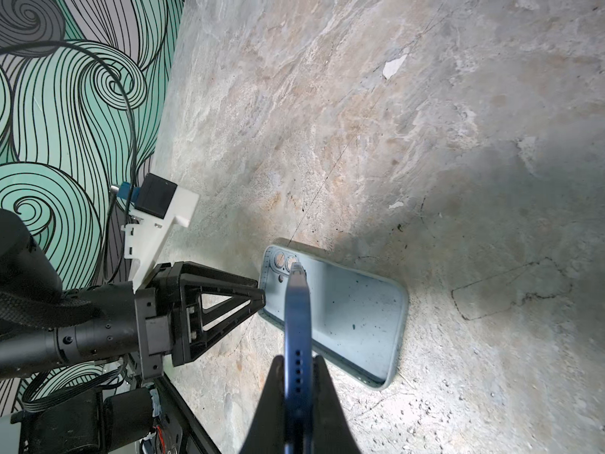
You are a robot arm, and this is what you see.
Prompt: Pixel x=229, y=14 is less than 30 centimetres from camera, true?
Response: No.

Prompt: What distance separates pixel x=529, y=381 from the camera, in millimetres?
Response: 140 millimetres.

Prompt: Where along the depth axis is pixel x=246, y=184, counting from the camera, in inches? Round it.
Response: 13 inches.

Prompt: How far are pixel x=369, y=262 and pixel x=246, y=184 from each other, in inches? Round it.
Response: 8 inches.

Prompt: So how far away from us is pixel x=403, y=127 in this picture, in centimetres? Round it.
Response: 20 centimetres.

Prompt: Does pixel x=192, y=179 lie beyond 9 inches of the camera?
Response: Yes.

